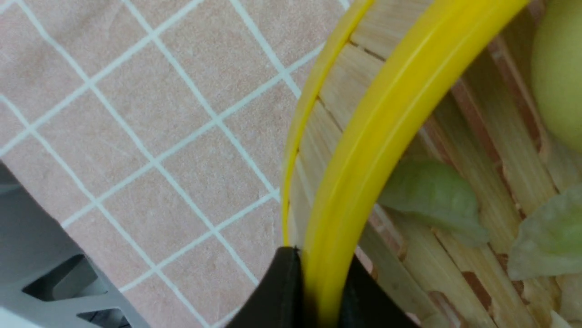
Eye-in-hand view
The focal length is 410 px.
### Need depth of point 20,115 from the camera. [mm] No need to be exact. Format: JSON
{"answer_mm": 206}

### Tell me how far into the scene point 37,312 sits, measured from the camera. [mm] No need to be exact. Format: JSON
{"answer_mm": 320}

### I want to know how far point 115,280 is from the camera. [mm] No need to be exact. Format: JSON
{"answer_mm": 229}

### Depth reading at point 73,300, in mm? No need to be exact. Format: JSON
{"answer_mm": 337}

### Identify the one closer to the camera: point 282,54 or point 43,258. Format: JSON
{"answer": "point 282,54"}

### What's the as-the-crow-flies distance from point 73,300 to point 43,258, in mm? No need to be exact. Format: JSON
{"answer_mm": 70}

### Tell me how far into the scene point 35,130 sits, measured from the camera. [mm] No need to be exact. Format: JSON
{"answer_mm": 208}

